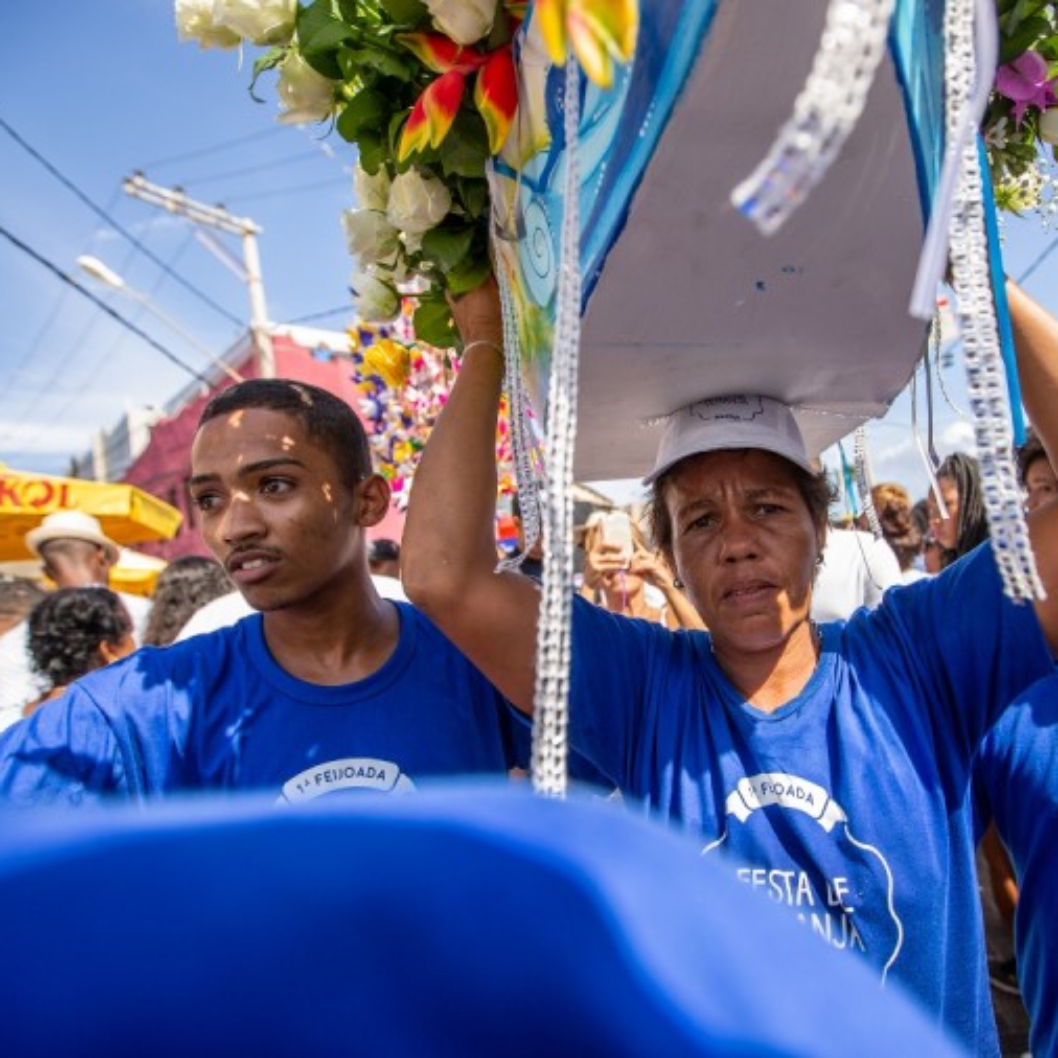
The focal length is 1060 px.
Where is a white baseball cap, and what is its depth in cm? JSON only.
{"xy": [730, 431], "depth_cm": 103.5}
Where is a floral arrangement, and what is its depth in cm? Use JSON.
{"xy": [408, 402], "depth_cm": 180.8}
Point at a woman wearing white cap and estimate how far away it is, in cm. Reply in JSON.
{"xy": [787, 682], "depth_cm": 104.5}
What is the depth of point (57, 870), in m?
0.440
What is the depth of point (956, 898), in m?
0.967
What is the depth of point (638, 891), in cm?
44.1
